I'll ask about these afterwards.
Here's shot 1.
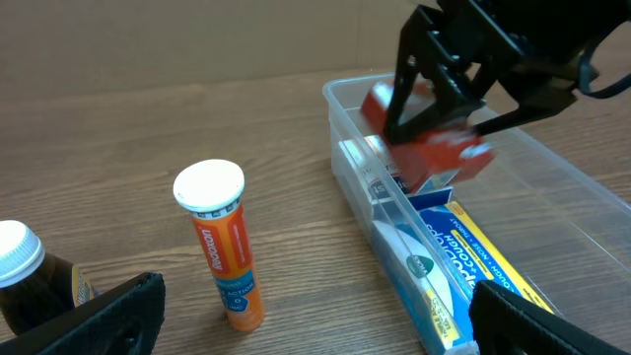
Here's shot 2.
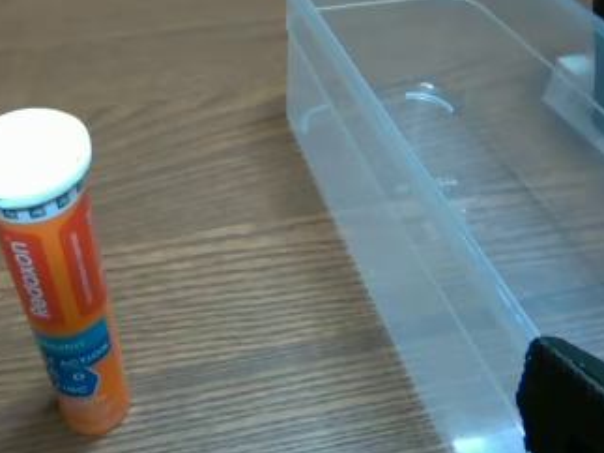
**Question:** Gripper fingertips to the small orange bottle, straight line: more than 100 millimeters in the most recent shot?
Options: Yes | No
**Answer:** No

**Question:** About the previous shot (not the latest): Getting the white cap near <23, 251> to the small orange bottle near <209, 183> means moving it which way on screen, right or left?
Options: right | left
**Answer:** right

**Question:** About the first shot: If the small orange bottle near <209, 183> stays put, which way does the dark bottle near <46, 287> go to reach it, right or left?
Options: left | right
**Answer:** right

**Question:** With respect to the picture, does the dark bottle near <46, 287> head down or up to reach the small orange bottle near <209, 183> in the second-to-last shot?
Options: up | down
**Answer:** up

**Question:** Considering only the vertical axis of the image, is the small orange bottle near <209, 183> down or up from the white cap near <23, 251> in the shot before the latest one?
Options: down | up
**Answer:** up

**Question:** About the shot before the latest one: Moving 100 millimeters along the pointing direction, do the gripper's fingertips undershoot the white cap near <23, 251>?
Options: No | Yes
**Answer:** No

